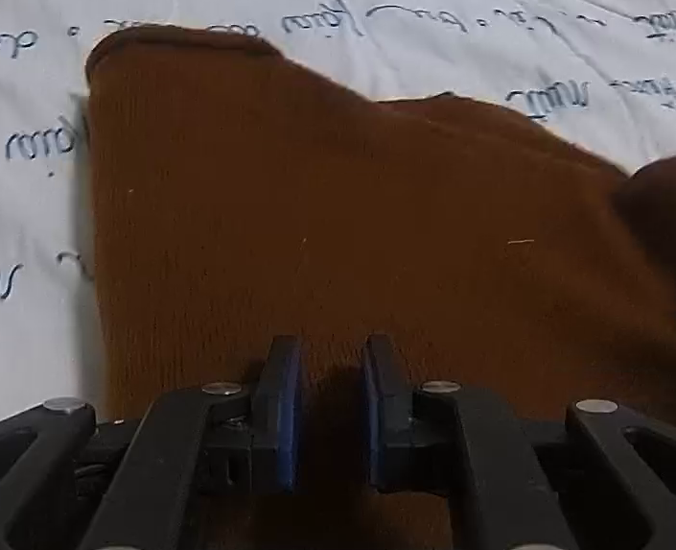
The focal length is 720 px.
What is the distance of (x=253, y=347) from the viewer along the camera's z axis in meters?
0.188

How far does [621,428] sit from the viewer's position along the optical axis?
8.9cm

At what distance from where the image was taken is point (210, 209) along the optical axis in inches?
8.60

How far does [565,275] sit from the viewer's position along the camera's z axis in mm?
219

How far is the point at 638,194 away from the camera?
0.233 m

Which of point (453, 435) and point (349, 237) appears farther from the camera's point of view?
point (349, 237)

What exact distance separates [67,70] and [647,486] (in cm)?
26.7

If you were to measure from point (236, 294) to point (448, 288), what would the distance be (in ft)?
0.205

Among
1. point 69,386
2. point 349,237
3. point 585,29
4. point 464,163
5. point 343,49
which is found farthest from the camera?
point 585,29

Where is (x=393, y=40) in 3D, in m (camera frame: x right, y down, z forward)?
(0.026, -0.108, 0.320)

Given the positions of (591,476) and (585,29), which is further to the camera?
(585,29)

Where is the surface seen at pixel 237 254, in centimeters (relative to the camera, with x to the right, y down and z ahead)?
(-3.0, -0.6, 21.0)

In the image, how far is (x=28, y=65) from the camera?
267mm

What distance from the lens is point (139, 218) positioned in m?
0.214

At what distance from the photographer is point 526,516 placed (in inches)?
2.75

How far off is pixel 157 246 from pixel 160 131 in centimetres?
4.7

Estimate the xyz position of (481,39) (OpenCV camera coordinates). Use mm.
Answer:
(71, -114, 332)

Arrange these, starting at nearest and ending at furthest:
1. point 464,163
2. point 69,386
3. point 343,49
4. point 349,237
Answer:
point 69,386, point 349,237, point 464,163, point 343,49

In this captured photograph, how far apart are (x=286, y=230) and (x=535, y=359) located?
84 mm

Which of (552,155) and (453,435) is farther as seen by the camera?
(552,155)

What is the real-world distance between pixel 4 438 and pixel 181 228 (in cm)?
13.6

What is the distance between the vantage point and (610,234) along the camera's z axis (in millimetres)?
229

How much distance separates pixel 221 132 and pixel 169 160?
0.072 ft
